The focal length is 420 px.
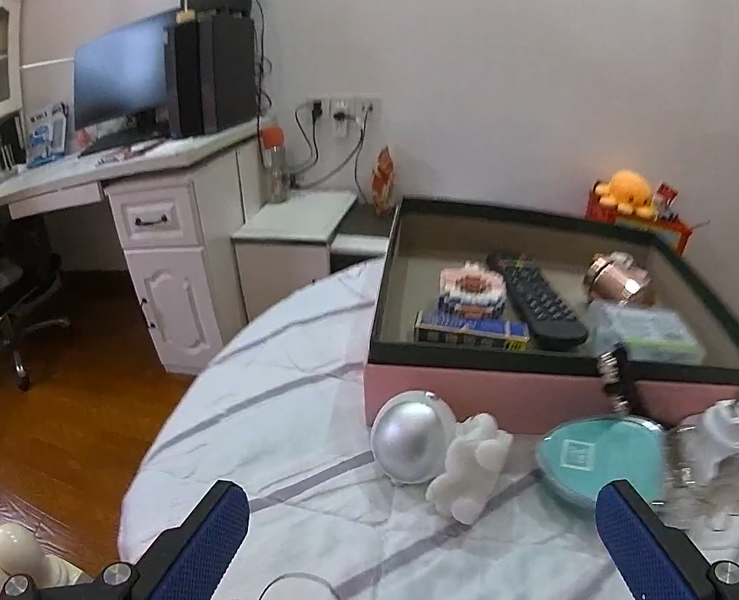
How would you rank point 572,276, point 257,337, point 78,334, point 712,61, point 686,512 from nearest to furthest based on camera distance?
point 686,512
point 257,337
point 572,276
point 712,61
point 78,334

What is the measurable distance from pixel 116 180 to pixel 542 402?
1.19 m

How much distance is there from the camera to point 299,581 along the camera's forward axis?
6.04 inches

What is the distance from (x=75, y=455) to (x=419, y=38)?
169.0cm

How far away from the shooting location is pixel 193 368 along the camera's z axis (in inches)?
51.66

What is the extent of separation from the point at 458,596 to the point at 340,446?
0.340 ft

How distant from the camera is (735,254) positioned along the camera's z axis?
124.2cm

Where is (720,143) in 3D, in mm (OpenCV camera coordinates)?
(1240, -648, 1059)

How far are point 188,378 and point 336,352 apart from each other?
121.0cm

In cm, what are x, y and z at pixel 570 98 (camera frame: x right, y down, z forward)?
(62.8, -69.3, 115.9)

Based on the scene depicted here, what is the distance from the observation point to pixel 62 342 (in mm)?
1510

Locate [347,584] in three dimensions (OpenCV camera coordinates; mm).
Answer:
(-13, 122, 152)

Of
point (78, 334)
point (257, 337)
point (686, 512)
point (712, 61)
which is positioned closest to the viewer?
point (686, 512)

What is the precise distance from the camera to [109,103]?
124.5cm

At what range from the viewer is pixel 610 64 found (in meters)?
1.06

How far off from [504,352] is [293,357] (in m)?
0.15

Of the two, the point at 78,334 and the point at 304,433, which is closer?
the point at 304,433

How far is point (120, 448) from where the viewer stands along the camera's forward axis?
1.06 m

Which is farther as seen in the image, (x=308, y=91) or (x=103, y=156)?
(x=308, y=91)

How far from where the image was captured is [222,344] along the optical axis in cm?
122.7

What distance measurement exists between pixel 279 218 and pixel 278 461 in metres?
1.16

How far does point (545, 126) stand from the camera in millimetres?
1229
